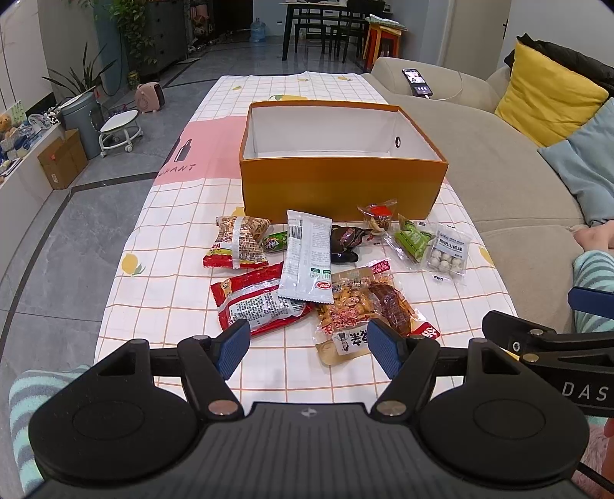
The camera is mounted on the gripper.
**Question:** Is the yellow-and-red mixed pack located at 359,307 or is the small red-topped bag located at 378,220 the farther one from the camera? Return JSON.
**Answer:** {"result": "small red-topped bag"}

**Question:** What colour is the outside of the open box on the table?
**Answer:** Orange-brown

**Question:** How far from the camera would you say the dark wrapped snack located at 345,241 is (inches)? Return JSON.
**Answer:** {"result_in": 14.5}

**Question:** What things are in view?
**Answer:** There are packaged items and an open box on a covered table, a sofa with cushions and a phone, and a black gripper.

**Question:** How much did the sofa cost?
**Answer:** The photo can't tell me what the sofa cost.

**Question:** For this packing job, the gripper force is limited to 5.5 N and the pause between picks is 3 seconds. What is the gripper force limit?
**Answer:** 5.5 N

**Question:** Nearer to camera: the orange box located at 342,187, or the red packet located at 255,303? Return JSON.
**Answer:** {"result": "red packet"}

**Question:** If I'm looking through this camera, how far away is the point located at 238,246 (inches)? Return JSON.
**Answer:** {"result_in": 13.4}

